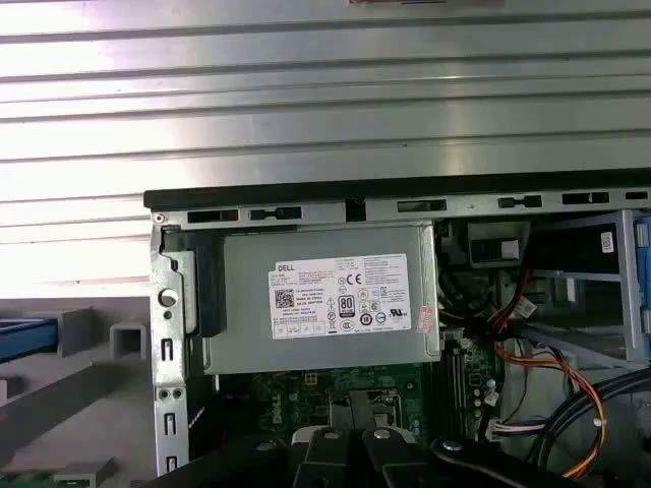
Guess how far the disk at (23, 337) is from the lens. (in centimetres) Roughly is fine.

30 centimetres

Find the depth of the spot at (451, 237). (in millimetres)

375 millimetres

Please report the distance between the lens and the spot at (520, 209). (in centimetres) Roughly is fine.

22 centimetres

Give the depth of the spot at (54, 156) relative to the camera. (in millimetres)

379 millimetres

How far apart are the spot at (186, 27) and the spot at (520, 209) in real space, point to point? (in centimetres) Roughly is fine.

35 centimetres

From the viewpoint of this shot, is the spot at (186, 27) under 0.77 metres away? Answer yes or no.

Yes

